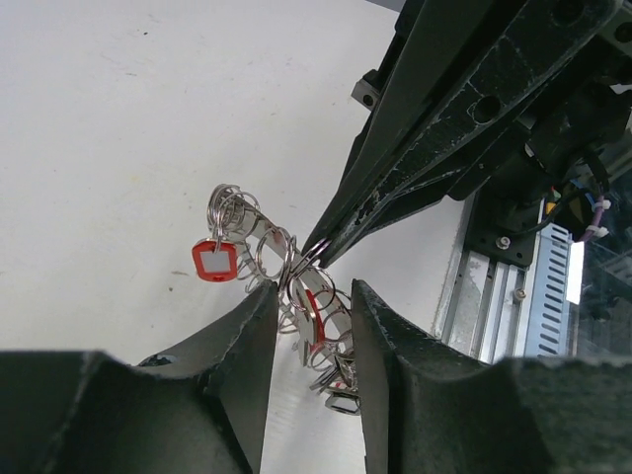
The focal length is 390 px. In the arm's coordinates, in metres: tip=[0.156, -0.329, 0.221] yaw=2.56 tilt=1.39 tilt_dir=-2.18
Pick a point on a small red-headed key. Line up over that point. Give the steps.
Small red-headed key: pixel (213, 266)
Spot straight below the gripper: (313, 298)
Offset right in the image ≈ -0.048 m
Offset up in the image ≈ 0.027 m
Image right, in the arm's axes = (cos(yaw), sin(yaw)) = (cos(2.56), sin(2.56)) = (-0.836, 0.549)
Image up, in the arm's axes = (-sin(yaw), cos(yaw)) = (-0.549, -0.836)
Move = offset right · image right + offset up · image up = -0.048 · (-0.836, 0.549) + 0.027 · (-0.549, -0.836) = (0.025, -0.049) m
Target = tip + move = (0.156, -0.329) + (0.025, -0.049) = (0.181, -0.378) m
Distance to move = √(0.025² + (-0.049)²) = 0.055 m
Lined up already (within 0.02 m)? 0.055 ≥ 0.02, so no
